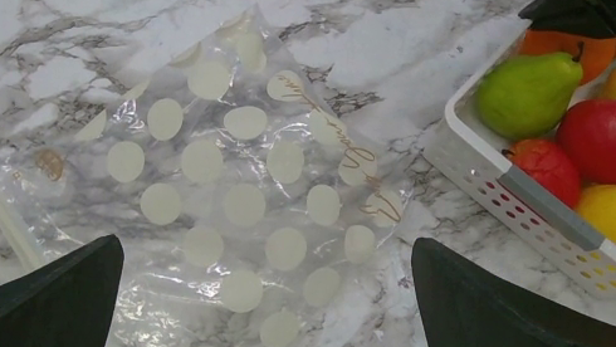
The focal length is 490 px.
Where is the red apple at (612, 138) located with respect to the camera? Answer as x, y, z in millimeters, with axes x forward, y left, z up.
[368, -245, 35]
